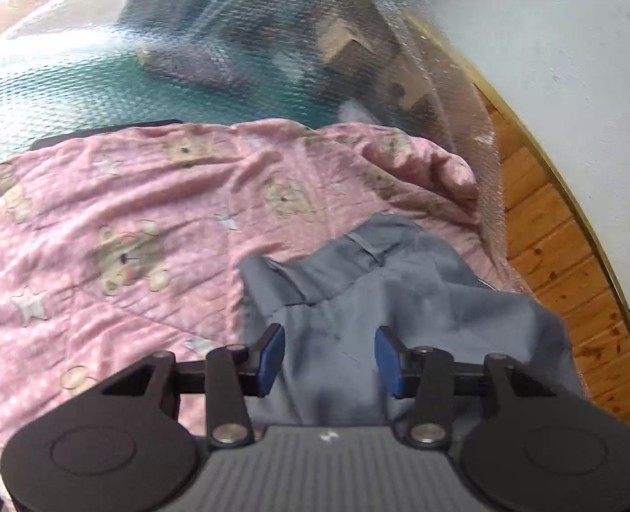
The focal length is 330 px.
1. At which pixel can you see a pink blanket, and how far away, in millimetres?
(117, 231), 212 millimeters
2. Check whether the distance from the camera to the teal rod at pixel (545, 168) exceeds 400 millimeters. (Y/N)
I can't spot any teal rod.
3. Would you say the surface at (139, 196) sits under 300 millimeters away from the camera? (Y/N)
Y
